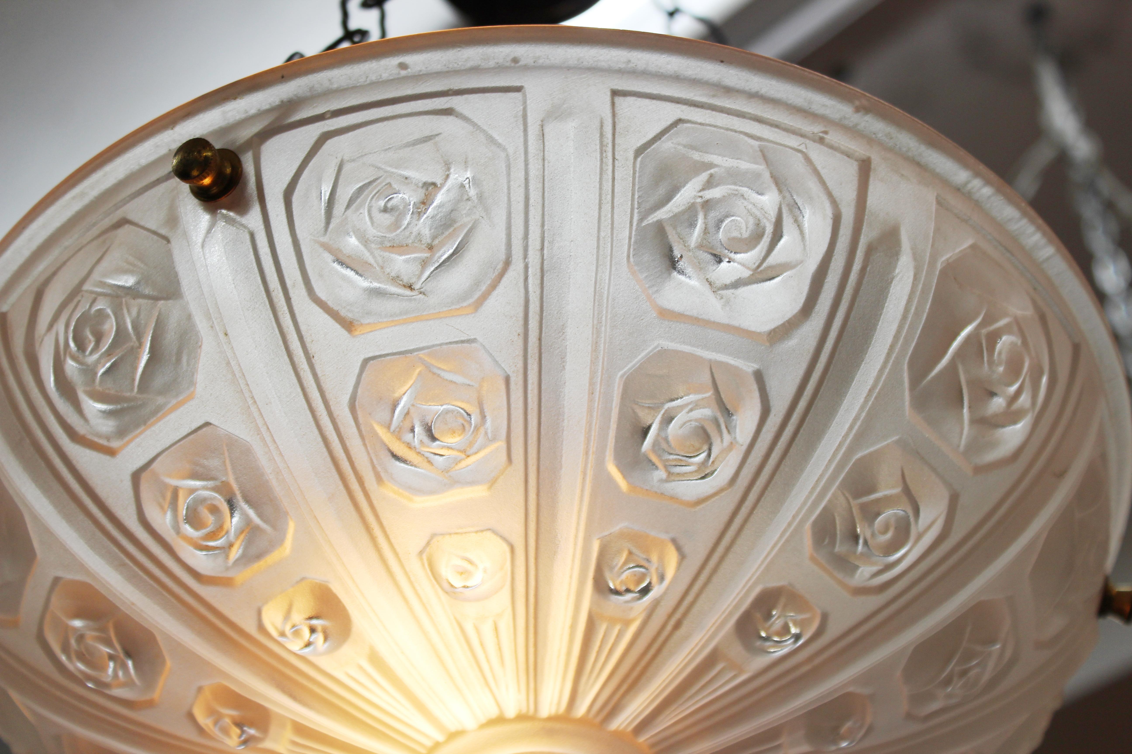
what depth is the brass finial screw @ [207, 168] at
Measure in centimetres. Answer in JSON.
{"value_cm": 38.0}

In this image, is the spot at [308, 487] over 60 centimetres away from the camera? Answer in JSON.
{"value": false}

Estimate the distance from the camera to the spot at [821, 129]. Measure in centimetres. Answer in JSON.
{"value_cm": 39.3}

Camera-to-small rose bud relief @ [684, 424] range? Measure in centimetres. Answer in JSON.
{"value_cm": 41.1}

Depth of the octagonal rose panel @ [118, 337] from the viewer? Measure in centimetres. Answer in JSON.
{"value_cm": 40.7}

